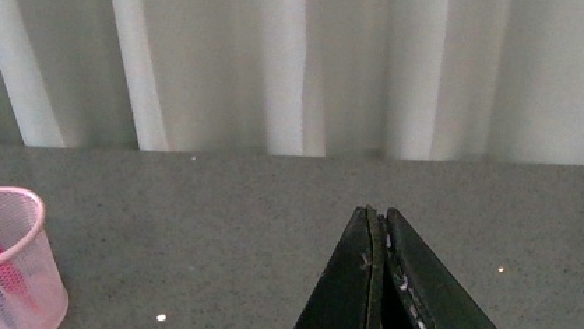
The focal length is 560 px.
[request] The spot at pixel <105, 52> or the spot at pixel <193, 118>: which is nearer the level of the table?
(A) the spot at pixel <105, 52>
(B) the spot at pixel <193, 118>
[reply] B
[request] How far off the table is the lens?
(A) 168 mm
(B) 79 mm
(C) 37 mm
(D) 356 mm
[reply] D
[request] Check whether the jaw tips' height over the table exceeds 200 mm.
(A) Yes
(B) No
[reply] A
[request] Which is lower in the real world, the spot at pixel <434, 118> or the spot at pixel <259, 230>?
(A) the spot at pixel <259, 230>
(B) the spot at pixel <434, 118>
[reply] A
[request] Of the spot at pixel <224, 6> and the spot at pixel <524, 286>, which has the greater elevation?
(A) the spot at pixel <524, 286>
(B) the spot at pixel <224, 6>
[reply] B
